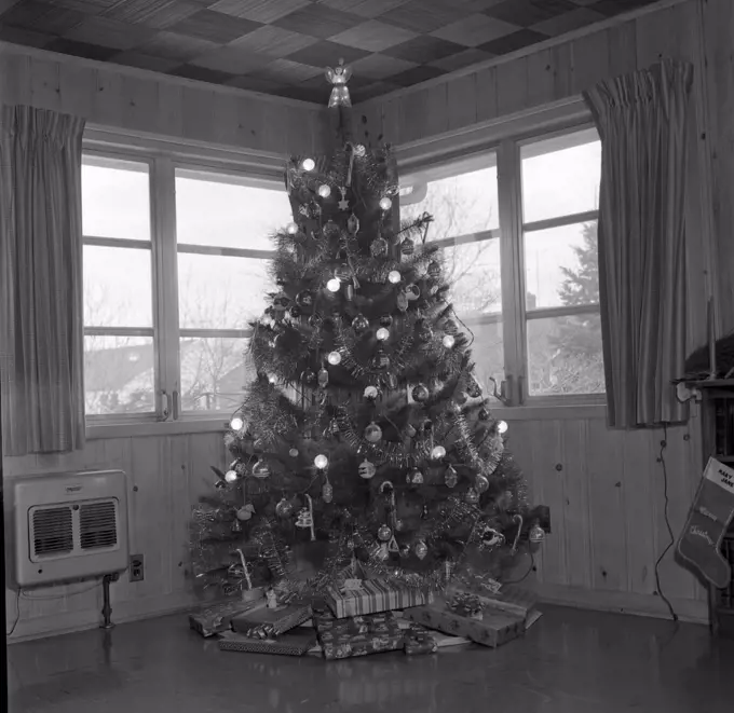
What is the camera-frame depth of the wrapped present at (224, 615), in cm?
367.6
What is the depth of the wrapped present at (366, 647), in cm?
321.5
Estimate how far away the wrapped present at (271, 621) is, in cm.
351.4
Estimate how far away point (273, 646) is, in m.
3.32
